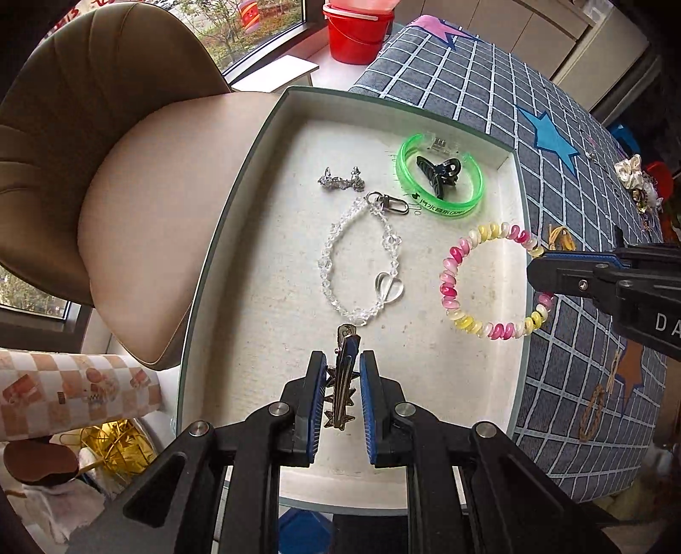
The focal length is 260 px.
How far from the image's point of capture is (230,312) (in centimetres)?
16.3

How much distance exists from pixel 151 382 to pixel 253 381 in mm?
735

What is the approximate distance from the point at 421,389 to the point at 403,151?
0.572ft

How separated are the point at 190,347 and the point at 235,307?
0.146 ft

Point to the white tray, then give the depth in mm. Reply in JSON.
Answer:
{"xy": [238, 205], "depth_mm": 156}

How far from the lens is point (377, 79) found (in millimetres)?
219

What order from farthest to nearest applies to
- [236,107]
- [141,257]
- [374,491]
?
[236,107] > [141,257] > [374,491]

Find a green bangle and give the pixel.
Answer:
(439, 179)

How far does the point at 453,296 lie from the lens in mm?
128

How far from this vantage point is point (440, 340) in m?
0.169

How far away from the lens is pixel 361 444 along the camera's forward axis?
153 mm

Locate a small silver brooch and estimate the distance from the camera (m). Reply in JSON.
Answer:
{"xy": [341, 181], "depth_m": 0.181}

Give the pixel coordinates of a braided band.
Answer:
(594, 411)

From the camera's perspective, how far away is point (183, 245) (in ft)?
0.959

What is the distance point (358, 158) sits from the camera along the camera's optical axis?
19.2 centimetres

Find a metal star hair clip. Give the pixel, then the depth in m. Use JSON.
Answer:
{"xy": [346, 375], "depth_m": 0.119}

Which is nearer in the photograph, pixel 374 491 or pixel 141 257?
pixel 374 491

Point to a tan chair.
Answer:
(107, 149)

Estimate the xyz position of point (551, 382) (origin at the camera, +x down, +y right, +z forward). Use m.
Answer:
(0.082, 0.189, 0.172)

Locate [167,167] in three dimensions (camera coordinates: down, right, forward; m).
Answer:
(-0.197, -0.281, 0.317)

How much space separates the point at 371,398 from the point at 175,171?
41.8 cm

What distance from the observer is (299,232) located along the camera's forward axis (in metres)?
0.176

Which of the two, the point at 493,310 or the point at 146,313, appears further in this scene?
the point at 146,313
